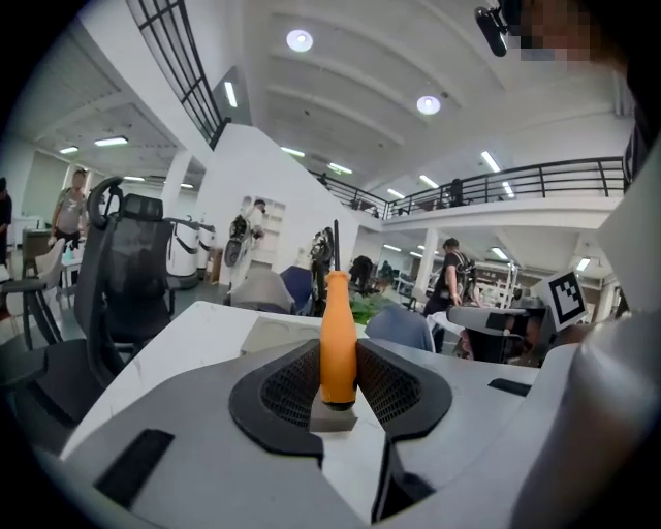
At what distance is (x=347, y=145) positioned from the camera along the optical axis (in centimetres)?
551.6

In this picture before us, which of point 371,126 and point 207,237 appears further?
point 371,126

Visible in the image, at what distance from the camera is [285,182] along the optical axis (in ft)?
10.30

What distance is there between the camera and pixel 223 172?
266.9 centimetres

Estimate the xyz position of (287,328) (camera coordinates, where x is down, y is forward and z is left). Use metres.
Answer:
(0.199, 0.448, 0.141)

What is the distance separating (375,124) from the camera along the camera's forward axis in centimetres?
423.4

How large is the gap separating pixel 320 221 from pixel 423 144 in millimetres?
4826

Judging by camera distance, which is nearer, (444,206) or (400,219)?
(444,206)

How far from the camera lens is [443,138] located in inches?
143.39

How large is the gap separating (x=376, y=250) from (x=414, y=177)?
3.71 metres

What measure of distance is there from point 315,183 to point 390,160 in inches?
172.13

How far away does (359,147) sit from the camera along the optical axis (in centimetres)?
547.3

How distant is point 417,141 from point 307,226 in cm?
506.2

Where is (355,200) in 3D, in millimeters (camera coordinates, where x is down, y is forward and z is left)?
(-2305, 5479, -817)

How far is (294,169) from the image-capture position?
3200 mm

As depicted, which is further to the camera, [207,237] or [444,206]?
[444,206]

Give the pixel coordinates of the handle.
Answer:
(338, 332)

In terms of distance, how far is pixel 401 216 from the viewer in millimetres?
4875
